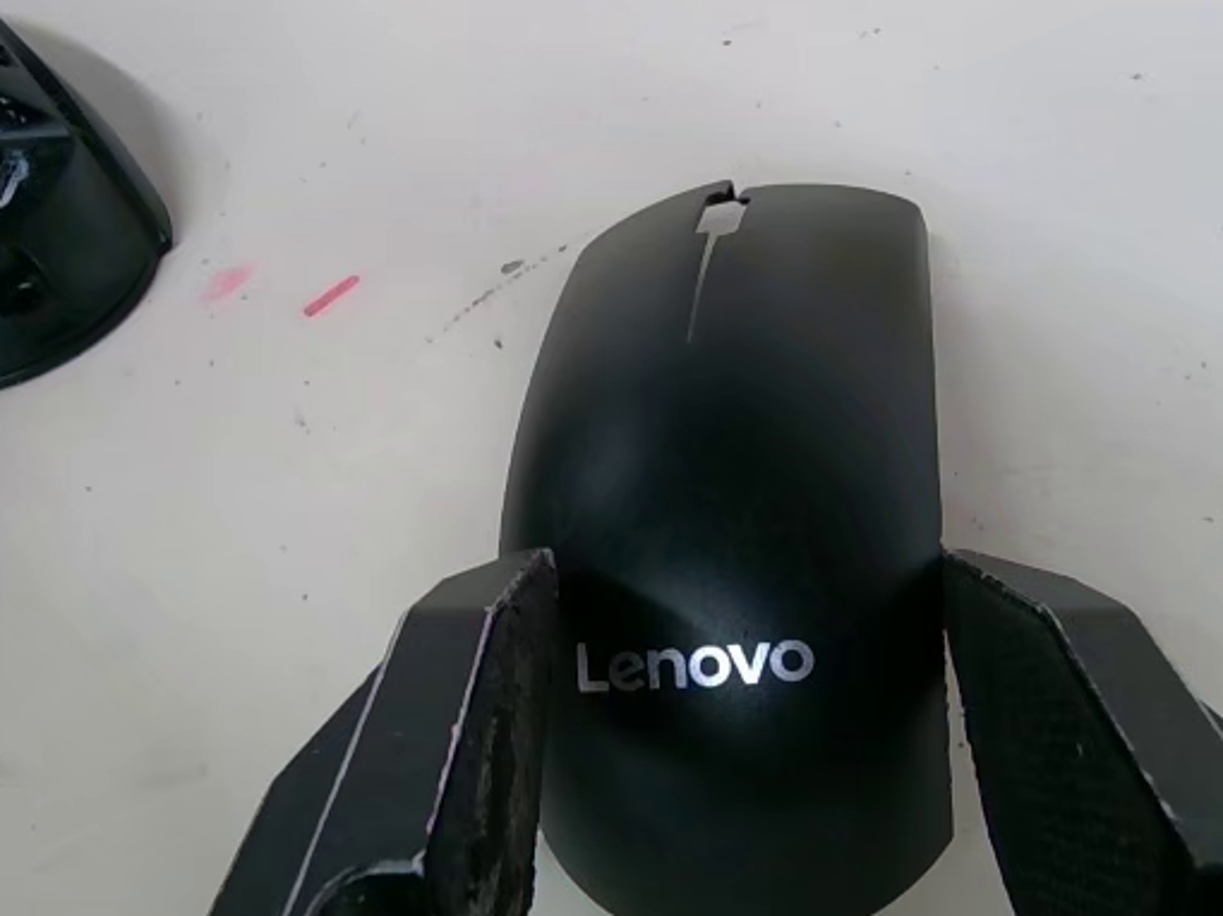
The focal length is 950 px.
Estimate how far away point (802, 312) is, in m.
0.116
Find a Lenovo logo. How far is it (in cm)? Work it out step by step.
Position in the image: (790, 660)
Edge pixels: (579, 668), (814, 665)
Size in pixels = √((814 - 579)² + (668 - 665)²) = 235 px
Actual size ≈ 2.4 cm
Distance from the camera = focal length · actual size / size in pixels = 950 · 2.4 / 235 = 9.7 cm
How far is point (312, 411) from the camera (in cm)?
16.3
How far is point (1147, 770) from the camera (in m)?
0.060
